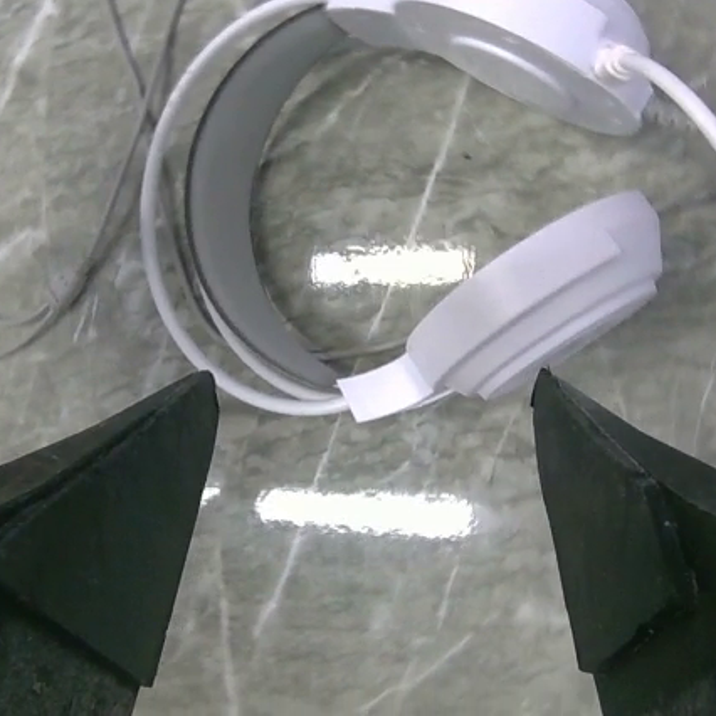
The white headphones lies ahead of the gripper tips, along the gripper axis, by 4 inches.
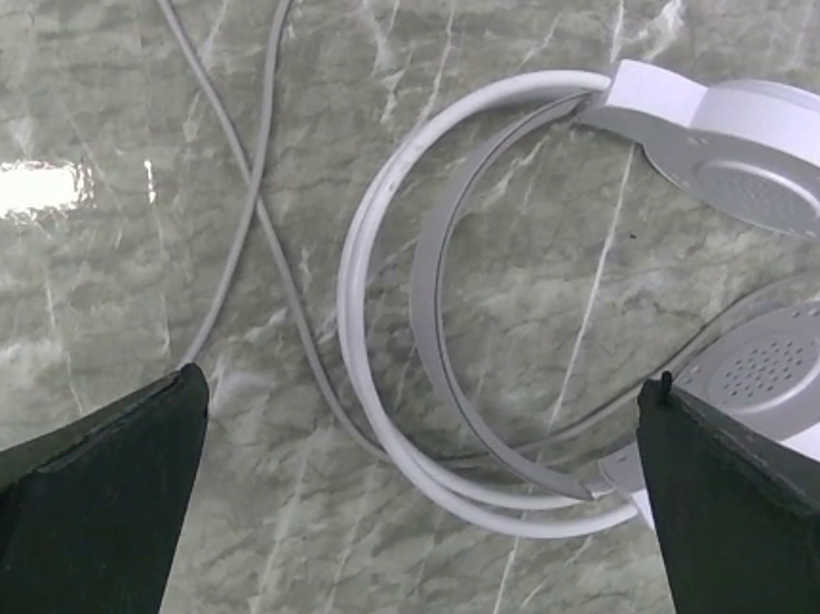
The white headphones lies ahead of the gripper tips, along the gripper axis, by 3 inches.
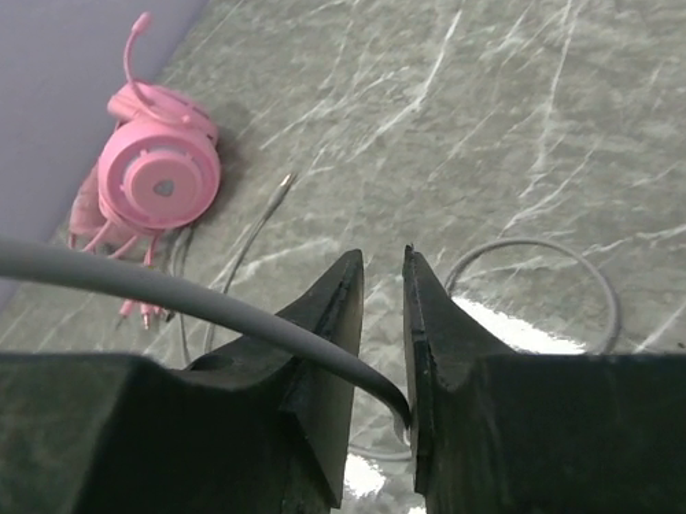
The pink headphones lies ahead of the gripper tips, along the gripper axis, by 9 inches.
